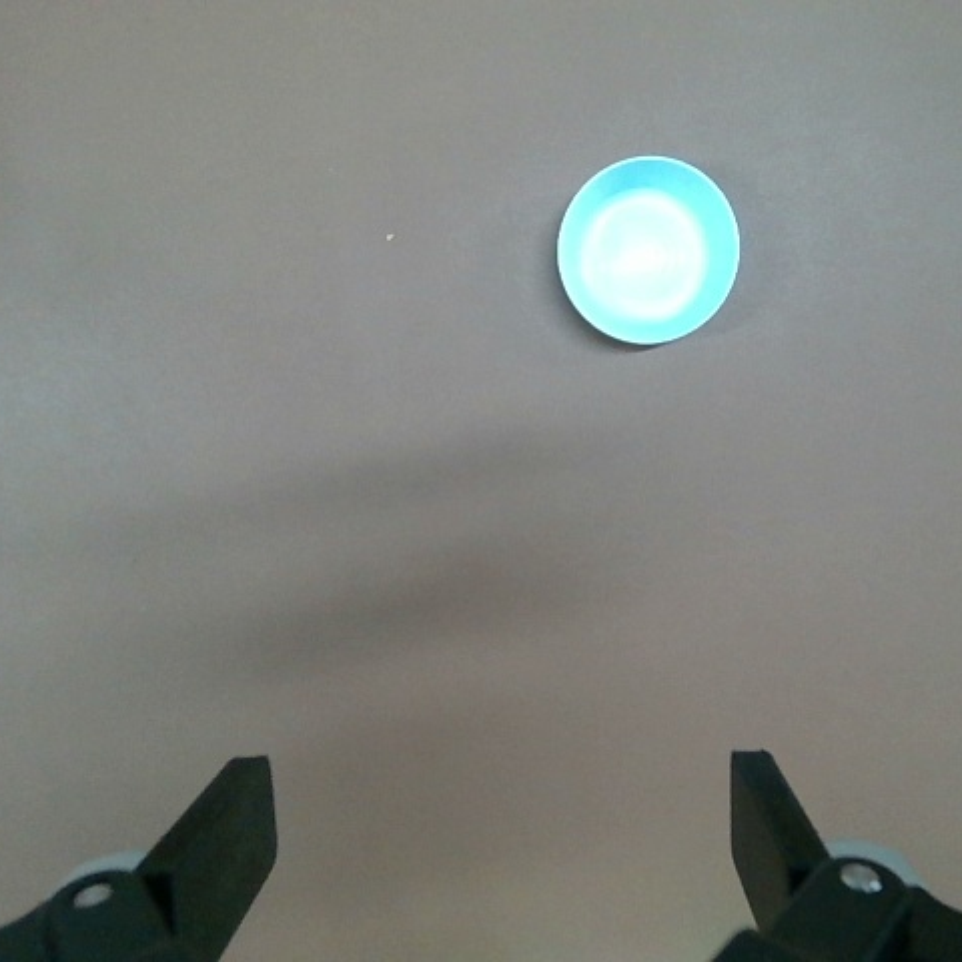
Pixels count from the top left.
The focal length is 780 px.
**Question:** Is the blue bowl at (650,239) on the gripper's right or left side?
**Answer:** The blue bowl? right.

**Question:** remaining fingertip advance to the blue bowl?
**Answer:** That'd be 40.0 cm.

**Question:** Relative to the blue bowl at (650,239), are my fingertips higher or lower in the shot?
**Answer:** The fingertips are lower in the shot.

